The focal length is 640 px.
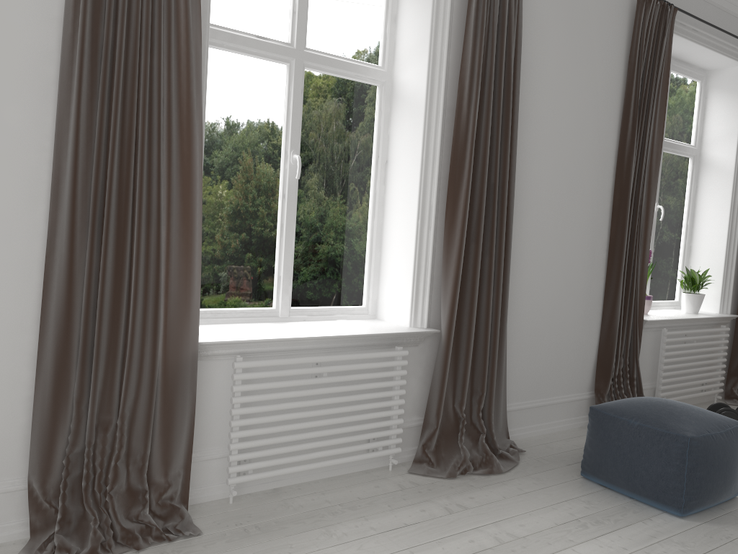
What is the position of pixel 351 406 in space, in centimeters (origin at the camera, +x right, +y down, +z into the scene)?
(-8, 59, 289)

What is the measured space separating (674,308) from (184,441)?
4.25 meters

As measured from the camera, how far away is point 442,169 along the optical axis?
3207mm

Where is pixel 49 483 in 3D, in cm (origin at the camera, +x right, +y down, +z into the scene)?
(-109, 71, 219)

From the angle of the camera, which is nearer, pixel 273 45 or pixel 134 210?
pixel 134 210

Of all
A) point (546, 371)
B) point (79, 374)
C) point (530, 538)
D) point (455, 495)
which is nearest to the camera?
point (79, 374)

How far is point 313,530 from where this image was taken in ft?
7.99

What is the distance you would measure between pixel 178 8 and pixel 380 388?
1869 millimetres

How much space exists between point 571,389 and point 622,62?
2.06 meters

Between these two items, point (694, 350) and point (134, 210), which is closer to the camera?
point (134, 210)

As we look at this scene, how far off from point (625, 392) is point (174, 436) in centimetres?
296

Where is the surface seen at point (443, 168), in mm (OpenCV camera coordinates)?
(375, -545, 3210)

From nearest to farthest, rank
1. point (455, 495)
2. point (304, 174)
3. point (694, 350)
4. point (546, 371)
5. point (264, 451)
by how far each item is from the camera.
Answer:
point (264, 451) → point (455, 495) → point (304, 174) → point (546, 371) → point (694, 350)

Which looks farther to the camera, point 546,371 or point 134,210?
point 546,371

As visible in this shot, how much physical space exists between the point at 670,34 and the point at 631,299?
1.70 meters

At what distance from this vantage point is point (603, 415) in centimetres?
305

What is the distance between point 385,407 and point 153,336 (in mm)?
1276

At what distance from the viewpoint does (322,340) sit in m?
2.82

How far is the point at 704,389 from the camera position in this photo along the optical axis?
4.92m

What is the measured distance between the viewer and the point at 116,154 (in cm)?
217

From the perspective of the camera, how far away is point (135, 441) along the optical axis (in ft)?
7.64

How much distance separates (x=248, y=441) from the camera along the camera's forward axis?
2610mm

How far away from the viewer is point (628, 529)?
2629 millimetres
